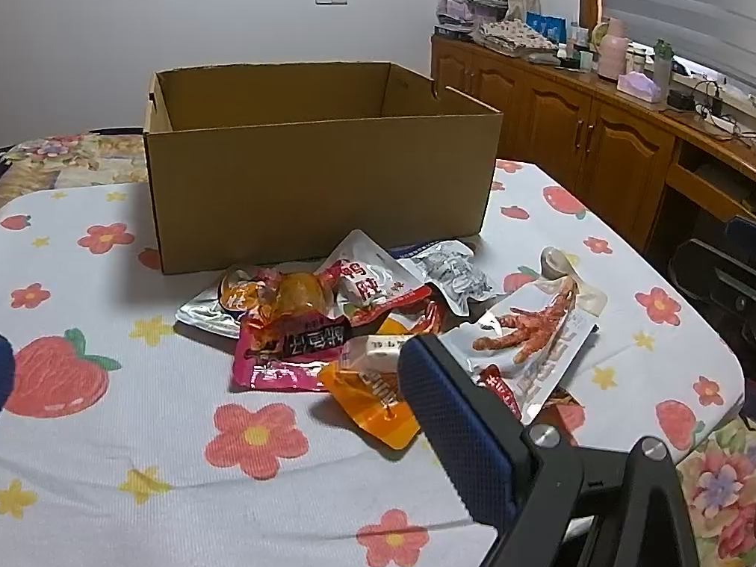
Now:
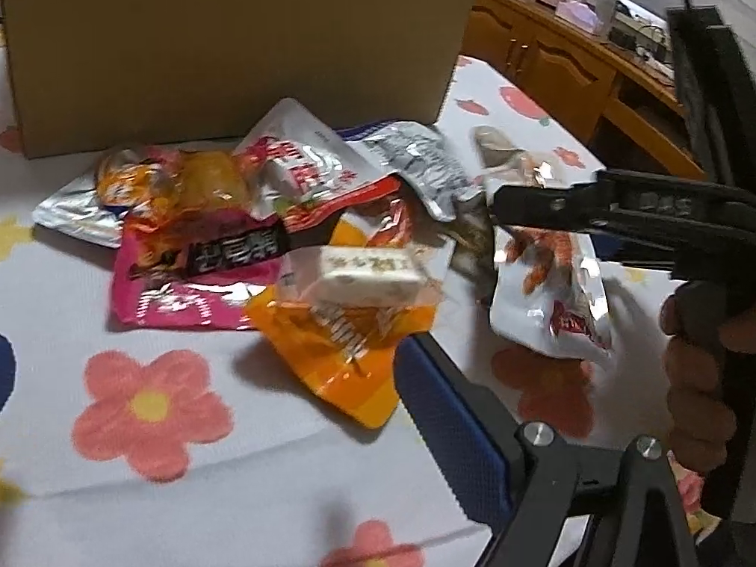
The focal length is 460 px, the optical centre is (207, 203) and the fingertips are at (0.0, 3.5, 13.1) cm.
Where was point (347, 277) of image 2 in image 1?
[382, 353]
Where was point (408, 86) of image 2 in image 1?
[451, 210]
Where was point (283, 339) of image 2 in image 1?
[341, 394]
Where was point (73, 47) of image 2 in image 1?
[201, 199]
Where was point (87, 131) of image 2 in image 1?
[211, 255]
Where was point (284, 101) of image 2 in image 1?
[354, 231]
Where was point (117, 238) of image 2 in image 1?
[237, 332]
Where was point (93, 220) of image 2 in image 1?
[218, 320]
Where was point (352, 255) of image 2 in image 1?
[387, 340]
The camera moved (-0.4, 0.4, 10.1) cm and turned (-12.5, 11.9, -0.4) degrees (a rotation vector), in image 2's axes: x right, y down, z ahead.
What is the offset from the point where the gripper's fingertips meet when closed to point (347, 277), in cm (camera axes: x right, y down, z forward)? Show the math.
Match in image 1: (382, 353)
Lens distortion: too large to triangulate
Depth ~ 15.4 cm
Right of the camera ~ 4.9 cm
Down from the camera ~ 2.6 cm
From the fingertips = (right, down, depth) - fingertips = (4.9, 2.6, 15.4) - (0.0, 3.5, 13.1) = (4.9, -0.9, 2.3) cm
Between the fingers? no
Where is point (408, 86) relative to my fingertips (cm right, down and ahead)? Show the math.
Match in image 1: (451, 210)
Lens distortion: too large to triangulate
Depth ~ 29.7 cm
Right of the camera ~ 14.2 cm
Down from the camera ~ -8.3 cm
From the fingertips = (right, down, depth) - fingertips = (14.2, -8.3, 29.7) - (0.0, 3.5, 13.1) = (14.2, -11.8, 16.6) cm
Between the fingers? no
